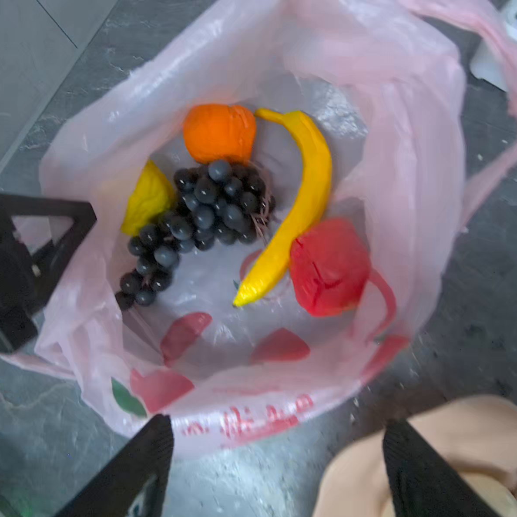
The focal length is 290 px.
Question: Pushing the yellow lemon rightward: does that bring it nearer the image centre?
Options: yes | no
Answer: yes

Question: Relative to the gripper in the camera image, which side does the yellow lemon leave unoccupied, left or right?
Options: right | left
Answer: right

